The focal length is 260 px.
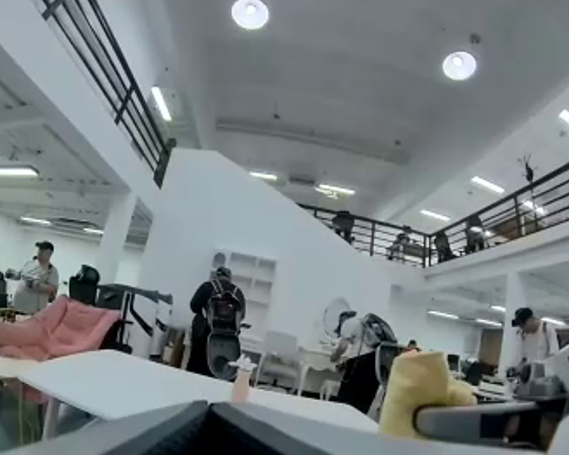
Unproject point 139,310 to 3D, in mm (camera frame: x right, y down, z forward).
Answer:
(-1498, 849, 2342)

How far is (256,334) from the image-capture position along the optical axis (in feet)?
11.085

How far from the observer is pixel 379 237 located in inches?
262.80

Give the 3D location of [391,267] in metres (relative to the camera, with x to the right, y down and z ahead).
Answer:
(2.415, 0.822, 5.909)

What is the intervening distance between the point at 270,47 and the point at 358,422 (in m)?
5.706

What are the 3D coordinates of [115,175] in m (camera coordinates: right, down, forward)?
(-1.961, -0.704, 2.714)

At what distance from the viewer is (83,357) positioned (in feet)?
2.357

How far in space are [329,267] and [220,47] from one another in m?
4.569

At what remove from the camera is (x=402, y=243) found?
657.7 centimetres

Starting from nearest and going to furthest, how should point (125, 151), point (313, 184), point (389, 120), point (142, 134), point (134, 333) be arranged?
point (134, 333) < point (125, 151) < point (142, 134) < point (389, 120) < point (313, 184)

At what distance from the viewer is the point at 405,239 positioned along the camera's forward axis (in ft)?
21.946

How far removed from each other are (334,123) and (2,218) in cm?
838.6

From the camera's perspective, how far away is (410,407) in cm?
20.3

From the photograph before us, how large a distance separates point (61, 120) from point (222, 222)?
2566mm

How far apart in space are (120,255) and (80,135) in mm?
1604

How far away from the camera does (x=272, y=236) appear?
3.969 metres

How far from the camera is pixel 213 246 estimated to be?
3.753 m

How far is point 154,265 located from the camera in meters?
3.560

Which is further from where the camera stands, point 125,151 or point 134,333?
point 125,151

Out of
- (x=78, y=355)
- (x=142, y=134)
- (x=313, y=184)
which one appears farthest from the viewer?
(x=313, y=184)

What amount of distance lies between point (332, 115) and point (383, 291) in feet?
13.709

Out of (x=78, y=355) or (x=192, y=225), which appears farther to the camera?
(x=192, y=225)

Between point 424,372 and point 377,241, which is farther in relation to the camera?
point 377,241
